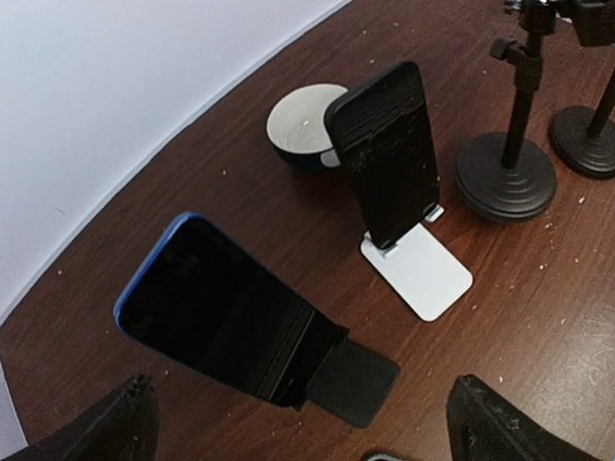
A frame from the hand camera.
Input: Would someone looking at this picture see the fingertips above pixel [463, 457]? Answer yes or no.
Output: yes
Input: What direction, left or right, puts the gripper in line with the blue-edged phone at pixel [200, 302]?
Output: left
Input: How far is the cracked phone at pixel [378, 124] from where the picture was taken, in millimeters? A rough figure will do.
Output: 213 millimeters
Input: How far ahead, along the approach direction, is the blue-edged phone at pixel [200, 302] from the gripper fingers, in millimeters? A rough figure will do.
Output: 81 millimeters
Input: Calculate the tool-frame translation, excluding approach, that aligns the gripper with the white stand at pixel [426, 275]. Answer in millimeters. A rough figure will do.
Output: 121 millimeters to the right, then 112 millimeters down
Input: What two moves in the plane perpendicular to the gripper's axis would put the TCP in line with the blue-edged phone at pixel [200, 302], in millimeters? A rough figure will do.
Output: 52 millimeters to the left, then 30 millimeters down
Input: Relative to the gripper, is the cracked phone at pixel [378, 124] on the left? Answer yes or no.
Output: no
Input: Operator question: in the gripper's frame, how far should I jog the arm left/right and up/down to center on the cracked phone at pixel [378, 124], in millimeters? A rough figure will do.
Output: 45 millimeters to the right, then 47 millimeters up
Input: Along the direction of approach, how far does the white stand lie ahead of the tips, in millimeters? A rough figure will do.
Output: 224 millimeters
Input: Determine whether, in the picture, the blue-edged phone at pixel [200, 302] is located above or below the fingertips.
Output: above
